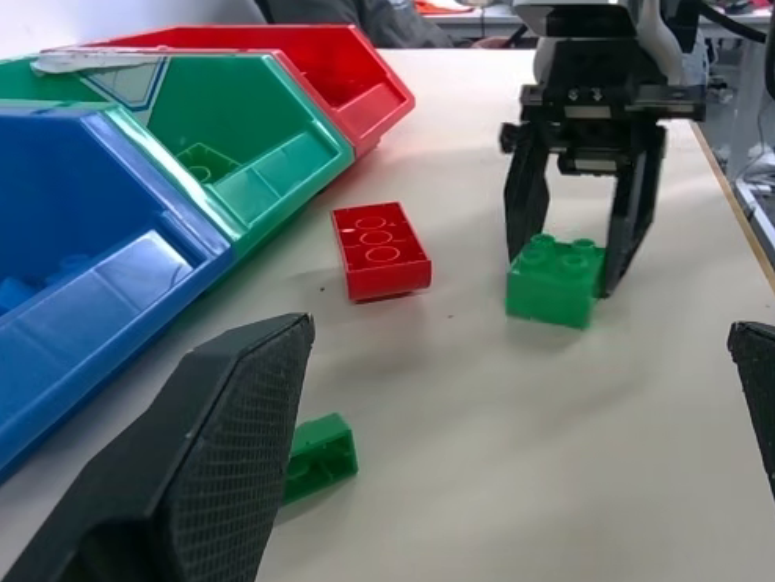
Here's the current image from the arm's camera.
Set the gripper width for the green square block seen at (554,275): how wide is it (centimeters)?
Best guess: 3.3cm.
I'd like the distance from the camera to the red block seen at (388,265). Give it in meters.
The camera is 0.228m from the red block seen at (388,265).
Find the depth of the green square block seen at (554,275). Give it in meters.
Depth: 0.226m.
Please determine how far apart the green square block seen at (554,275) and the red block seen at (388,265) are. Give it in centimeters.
That's roughly 6.1cm.
